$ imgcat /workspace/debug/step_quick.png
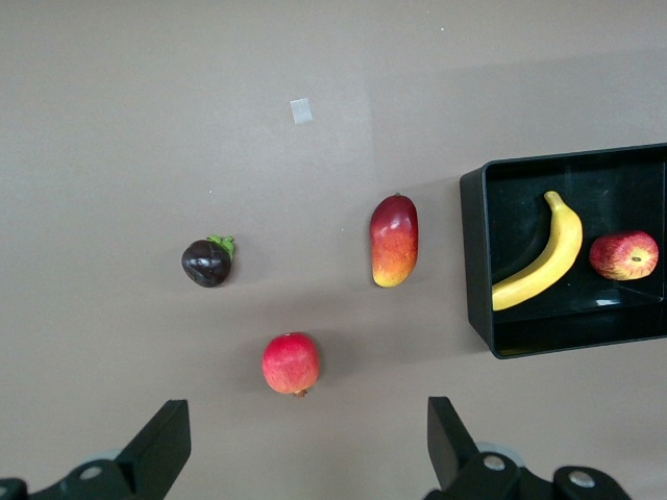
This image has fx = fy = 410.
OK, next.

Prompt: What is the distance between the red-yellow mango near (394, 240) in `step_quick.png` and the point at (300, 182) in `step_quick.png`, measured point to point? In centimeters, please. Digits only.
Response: 15.0

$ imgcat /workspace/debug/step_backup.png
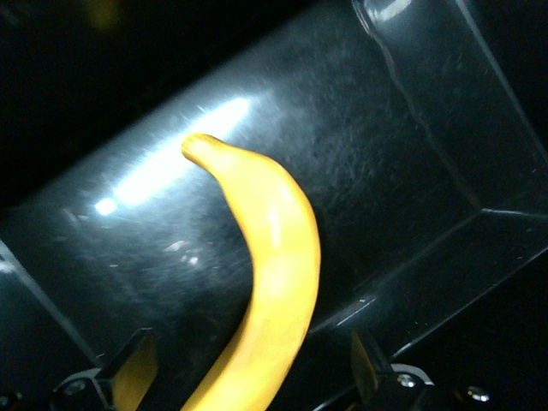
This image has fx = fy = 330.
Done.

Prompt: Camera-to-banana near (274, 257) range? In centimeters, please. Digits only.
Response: 15.9

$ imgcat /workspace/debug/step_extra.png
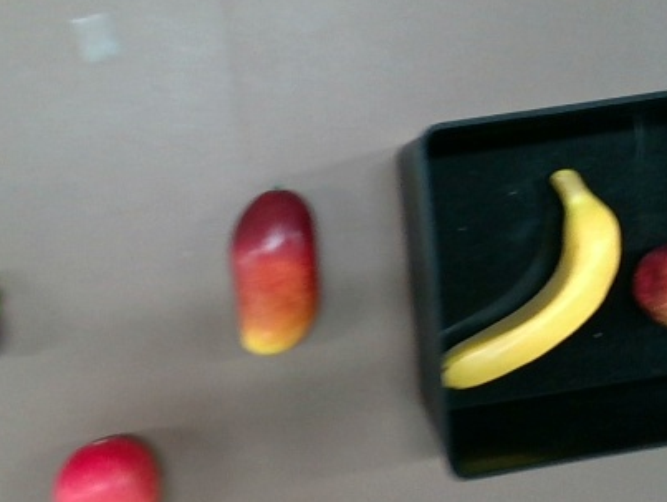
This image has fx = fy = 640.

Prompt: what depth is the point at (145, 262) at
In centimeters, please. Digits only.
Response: 48.4

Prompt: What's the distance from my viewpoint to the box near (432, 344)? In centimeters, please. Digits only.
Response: 43.7

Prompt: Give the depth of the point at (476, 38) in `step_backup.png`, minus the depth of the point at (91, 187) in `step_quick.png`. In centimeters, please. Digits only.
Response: -33.4

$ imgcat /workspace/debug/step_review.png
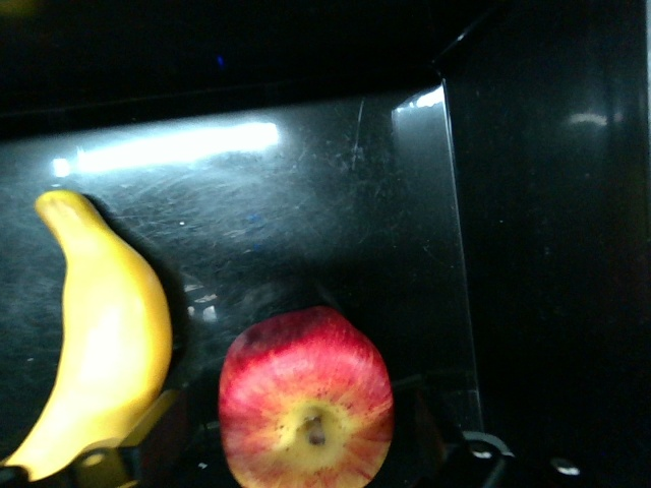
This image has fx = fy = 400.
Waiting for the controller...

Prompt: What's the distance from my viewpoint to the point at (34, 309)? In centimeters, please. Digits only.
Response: 17.2

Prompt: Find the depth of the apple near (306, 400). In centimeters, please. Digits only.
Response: 13.1

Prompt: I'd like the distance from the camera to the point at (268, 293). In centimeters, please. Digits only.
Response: 18.8

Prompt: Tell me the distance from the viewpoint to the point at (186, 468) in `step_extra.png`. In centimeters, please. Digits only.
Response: 51.1

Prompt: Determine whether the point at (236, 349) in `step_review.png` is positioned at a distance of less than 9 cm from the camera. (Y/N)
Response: N

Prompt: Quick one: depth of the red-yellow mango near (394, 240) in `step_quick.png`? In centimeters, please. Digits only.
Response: 50.7

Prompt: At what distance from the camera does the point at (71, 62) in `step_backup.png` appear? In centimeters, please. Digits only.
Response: 13.1

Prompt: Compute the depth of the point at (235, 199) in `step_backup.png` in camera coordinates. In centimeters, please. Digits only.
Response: 16.6

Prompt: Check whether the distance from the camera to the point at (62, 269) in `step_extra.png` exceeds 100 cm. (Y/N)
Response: N

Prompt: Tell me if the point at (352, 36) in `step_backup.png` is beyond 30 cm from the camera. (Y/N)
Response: N

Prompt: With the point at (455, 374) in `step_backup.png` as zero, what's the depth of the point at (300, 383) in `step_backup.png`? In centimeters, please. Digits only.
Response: 3.1

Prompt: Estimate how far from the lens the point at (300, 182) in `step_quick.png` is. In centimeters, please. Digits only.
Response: 54.3

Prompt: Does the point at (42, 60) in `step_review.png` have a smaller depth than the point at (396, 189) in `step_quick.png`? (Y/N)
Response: Y

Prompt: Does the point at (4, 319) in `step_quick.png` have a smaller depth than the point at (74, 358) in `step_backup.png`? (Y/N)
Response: N

